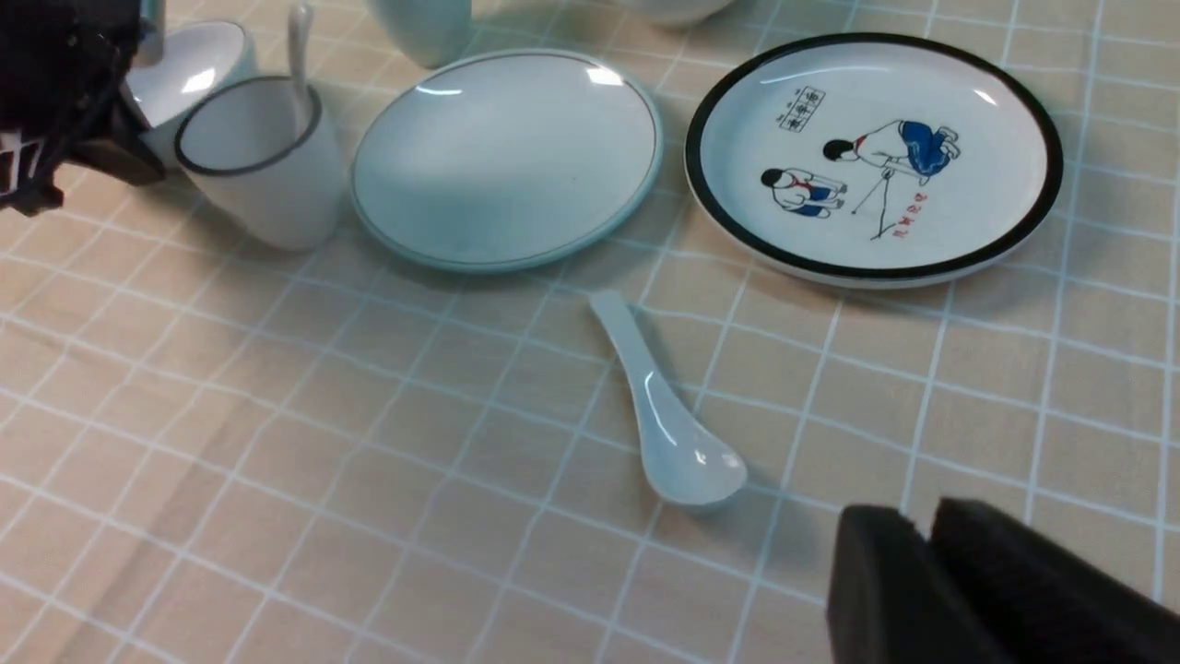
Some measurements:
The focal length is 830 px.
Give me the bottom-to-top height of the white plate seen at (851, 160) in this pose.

2.3 centimetres

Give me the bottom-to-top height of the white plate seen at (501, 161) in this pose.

1.8 centimetres

